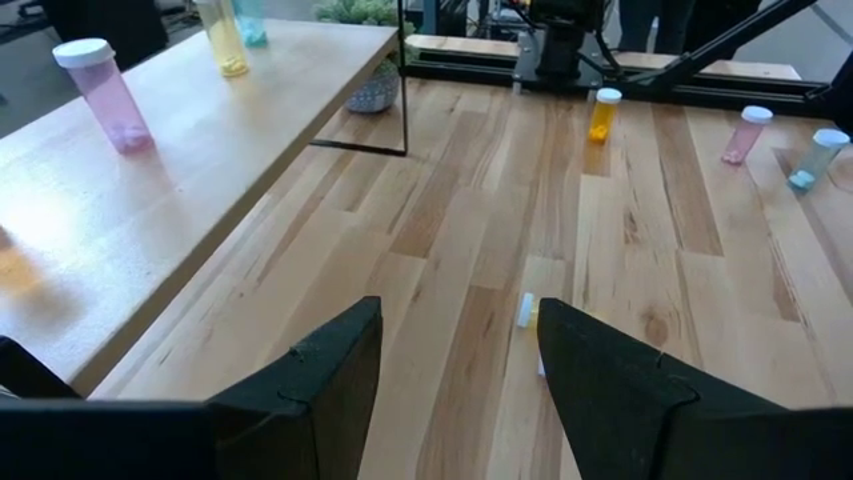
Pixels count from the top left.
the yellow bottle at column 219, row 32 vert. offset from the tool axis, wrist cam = 0.09 m up
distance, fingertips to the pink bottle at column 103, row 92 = 0.26 m
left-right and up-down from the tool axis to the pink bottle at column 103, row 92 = 0.20 m left, then 0.05 m up
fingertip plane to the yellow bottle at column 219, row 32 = 0.26 m
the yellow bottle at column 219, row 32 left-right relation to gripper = left
